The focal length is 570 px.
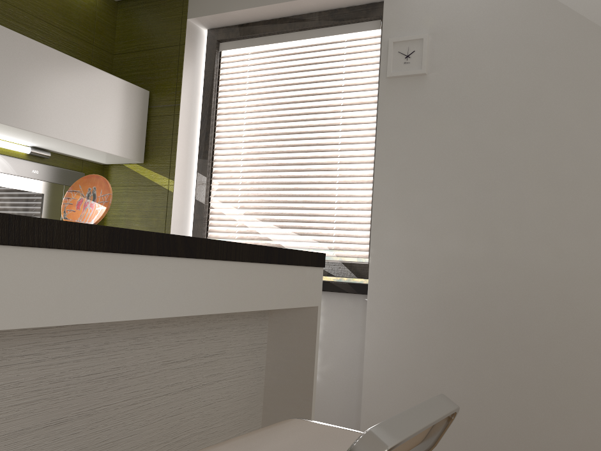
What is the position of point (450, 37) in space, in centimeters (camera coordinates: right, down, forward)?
(66, -83, 249)

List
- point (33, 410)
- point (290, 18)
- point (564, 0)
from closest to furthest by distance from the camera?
point (33, 410), point (564, 0), point (290, 18)

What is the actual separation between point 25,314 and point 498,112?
200 cm

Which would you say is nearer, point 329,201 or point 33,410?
point 33,410

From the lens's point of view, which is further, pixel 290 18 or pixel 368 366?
pixel 290 18

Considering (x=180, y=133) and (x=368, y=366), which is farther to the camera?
(x=180, y=133)

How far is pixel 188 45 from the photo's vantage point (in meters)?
3.35

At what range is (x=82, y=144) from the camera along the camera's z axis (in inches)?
116

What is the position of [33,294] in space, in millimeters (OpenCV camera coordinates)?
(-472, 123, 1008)

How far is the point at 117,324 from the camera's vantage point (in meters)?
1.47

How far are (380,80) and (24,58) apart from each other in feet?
5.42

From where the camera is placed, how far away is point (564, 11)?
90.1 inches

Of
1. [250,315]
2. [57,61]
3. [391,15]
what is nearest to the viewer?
[250,315]

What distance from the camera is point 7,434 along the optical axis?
119cm

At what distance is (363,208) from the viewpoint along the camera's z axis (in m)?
2.93

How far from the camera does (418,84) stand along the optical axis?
100.0 inches

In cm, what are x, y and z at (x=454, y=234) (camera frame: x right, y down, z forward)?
(66, 4, 240)

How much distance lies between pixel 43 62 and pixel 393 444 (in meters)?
2.61

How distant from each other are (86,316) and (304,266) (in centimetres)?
95

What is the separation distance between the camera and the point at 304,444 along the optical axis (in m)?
1.07

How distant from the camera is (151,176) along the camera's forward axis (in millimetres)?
3340

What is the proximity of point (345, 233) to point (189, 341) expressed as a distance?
4.60 ft

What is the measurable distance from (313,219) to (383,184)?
1.98 ft
